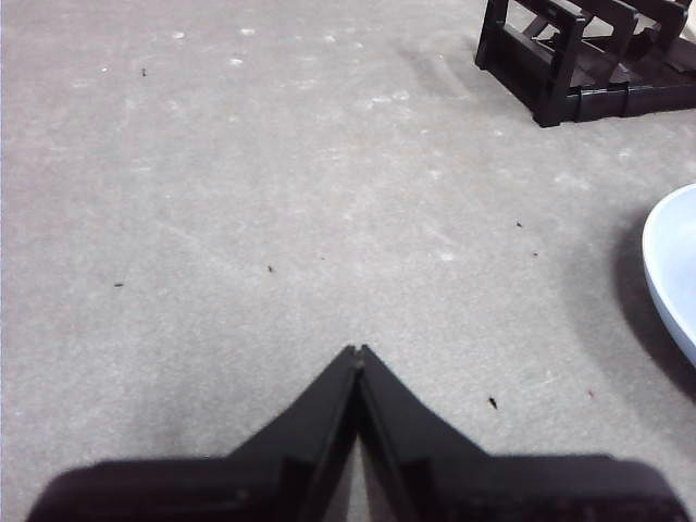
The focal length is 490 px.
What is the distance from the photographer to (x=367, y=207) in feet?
0.971

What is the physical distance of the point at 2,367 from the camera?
8.08 inches

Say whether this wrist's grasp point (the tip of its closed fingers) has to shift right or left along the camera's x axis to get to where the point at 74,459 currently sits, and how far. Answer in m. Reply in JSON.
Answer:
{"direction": "left", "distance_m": 0.103}

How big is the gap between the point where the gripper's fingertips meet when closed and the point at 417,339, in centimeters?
10.7

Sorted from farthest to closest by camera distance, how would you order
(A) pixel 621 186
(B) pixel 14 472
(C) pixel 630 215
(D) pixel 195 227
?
(A) pixel 621 186 → (C) pixel 630 215 → (D) pixel 195 227 → (B) pixel 14 472

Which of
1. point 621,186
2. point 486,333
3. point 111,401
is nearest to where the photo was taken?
point 111,401

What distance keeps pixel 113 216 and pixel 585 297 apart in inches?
10.10

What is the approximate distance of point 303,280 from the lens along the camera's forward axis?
0.250 m

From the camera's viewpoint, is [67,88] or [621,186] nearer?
[621,186]

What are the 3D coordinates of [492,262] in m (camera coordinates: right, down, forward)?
(0.073, 0.000, 0.266)

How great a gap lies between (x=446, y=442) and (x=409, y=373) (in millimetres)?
134

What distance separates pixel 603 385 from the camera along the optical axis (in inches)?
8.43

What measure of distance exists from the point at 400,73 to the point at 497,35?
0.287ft

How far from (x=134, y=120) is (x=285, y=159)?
119 millimetres

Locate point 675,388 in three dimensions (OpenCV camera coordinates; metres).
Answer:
(0.138, 0.055, 0.214)

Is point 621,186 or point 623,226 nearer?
point 623,226

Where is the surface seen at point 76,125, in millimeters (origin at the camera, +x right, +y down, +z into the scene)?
(-195, -95, 346)

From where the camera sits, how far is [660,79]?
40.4cm

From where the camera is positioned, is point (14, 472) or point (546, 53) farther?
point (546, 53)

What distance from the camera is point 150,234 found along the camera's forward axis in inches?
10.57

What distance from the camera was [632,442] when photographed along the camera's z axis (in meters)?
0.196

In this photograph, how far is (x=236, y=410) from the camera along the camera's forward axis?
19.7 centimetres

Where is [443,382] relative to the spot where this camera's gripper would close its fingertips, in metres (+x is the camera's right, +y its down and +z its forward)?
(0.036, 0.022, 0.088)

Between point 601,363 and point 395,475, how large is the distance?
0.181 m

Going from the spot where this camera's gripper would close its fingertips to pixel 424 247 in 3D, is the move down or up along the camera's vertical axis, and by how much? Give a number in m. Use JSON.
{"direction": "up", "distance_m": 0.038}

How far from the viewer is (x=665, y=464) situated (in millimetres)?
190

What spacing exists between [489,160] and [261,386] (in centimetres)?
22.4
